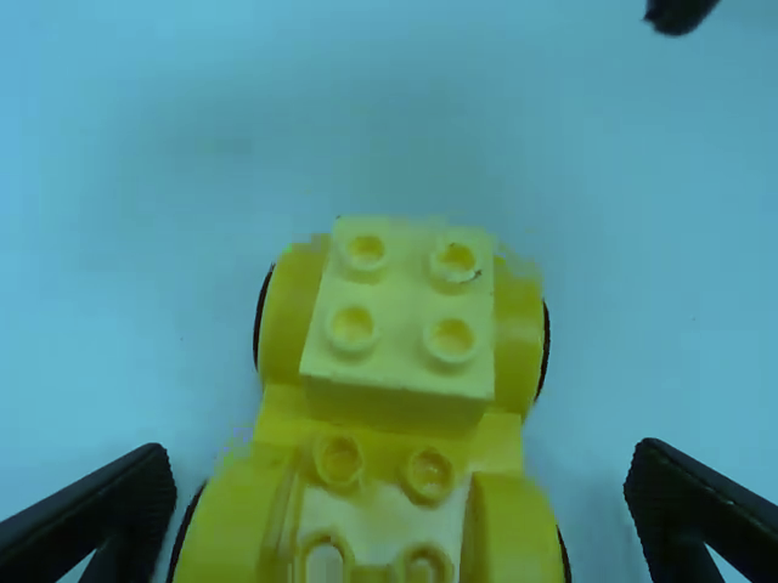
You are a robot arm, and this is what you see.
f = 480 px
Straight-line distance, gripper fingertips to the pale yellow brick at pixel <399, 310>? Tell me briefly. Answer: That's about 1.4 in.
